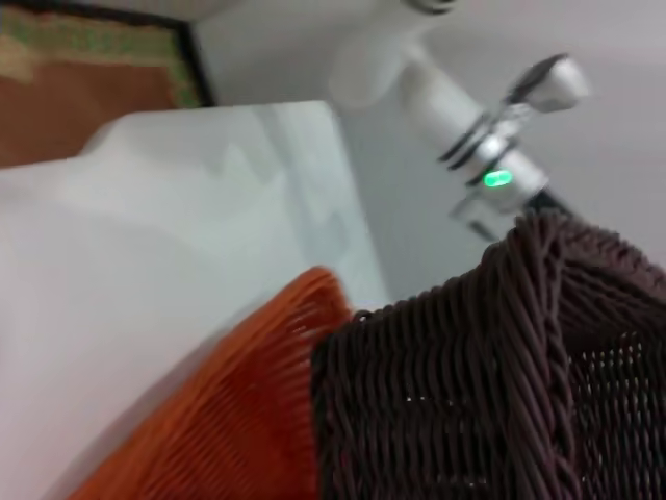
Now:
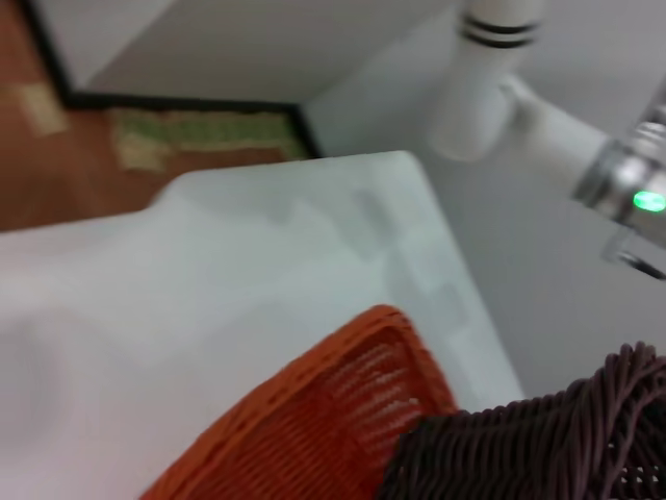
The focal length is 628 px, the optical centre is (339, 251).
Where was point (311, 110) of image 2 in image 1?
[202, 32]
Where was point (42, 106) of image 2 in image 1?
out of view
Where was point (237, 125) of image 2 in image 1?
[120, 37]
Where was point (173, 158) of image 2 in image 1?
[47, 67]
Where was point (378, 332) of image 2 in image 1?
[310, 293]
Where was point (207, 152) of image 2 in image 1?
[86, 64]
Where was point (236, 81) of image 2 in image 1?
out of view
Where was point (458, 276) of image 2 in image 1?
[361, 230]
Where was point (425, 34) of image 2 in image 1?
out of view
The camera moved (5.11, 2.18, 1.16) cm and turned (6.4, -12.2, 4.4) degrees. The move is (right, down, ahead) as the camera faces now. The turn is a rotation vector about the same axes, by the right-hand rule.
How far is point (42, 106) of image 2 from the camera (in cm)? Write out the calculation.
Same point in image 1: out of view, so can't triangulate
Depth by eye: about 128.4 cm
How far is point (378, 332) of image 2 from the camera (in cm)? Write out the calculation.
Same point in image 1: (310, 293)
Lens distortion: small
With the camera's turn undone = (310, 293) rotated by (-6.4, 12.2, -4.4) degrees = (451, 362)
Parallax in x = 451 - 378 = 73 px
Pixels from centre = 451 - 339 = 112 px
Depth = (focal length * move right - pixels from centre * move ahead) / parallax = (628 * 5.11 - 112 * 1.16) / 73 = (3209.08 - 129.92) / 73 = 3079.16 / 73 = 42.2 cm
